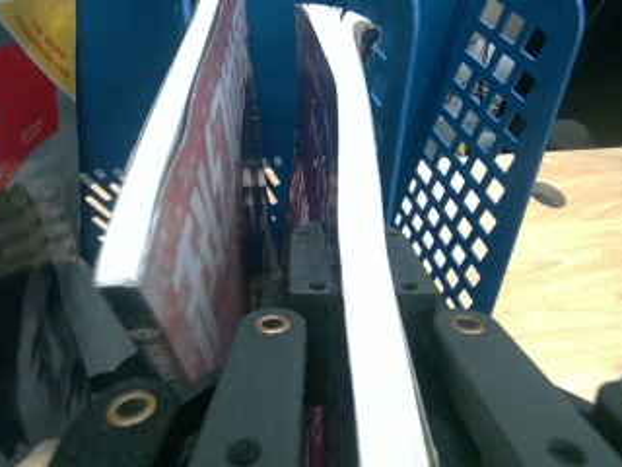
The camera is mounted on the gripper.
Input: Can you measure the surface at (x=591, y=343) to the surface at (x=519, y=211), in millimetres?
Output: 257 millimetres
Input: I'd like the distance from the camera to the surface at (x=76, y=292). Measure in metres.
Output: 0.252 metres
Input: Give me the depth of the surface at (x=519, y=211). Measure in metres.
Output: 0.227 metres
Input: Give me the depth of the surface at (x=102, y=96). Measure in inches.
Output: 8.7 inches
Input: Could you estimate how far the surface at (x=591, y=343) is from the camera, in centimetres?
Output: 40.0 centimetres
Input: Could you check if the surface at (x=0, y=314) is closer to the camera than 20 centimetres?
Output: yes
